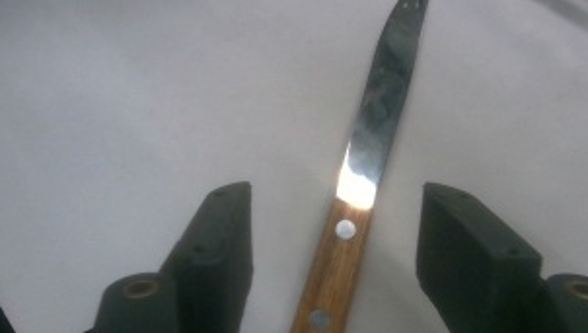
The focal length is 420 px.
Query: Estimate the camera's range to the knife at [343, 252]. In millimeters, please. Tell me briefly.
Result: The camera is 130 millimeters from the knife at [343, 252].
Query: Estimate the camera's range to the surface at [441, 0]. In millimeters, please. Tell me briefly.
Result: The camera is 170 millimeters from the surface at [441, 0].
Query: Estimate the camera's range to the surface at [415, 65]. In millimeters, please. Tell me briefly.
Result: The camera is 159 millimeters from the surface at [415, 65].
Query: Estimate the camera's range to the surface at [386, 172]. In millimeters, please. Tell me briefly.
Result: The camera is 144 millimeters from the surface at [386, 172].
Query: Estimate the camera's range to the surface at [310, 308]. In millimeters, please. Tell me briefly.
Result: The camera is 125 millimeters from the surface at [310, 308].
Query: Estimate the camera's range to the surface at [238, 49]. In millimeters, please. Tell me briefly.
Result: The camera is 170 millimeters from the surface at [238, 49].
